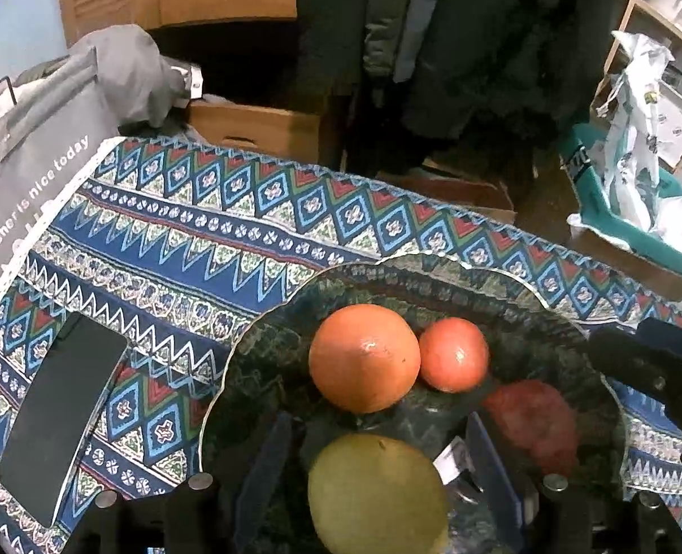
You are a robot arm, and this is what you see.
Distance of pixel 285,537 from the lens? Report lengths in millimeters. Approximately 154 millimeters.
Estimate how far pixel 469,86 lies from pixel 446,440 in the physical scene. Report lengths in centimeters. Straight line: 44.0 centimeters.
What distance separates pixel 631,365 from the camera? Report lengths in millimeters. About 85 millimeters from the camera.
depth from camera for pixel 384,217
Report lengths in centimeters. Its depth is about 27.8 centimeters.
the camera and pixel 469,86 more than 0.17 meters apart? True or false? true
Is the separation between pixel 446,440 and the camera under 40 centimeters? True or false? true
